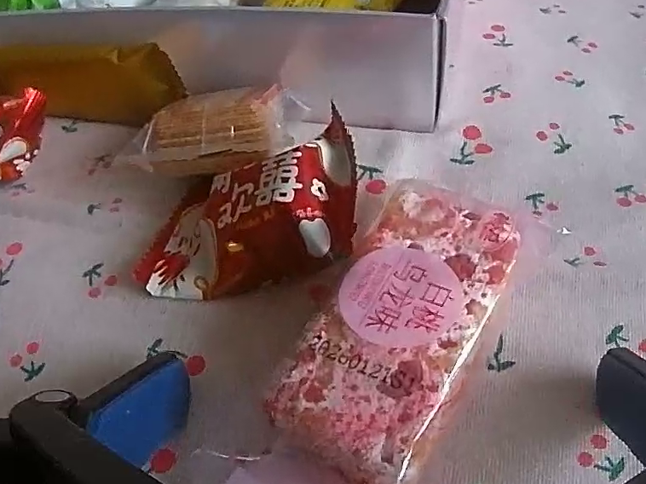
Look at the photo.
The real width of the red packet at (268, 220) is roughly 33 mm.
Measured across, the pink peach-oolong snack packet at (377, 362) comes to 32 mm.
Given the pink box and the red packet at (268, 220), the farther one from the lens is the pink box.
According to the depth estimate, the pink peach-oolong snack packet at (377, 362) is 129 mm from the camera.
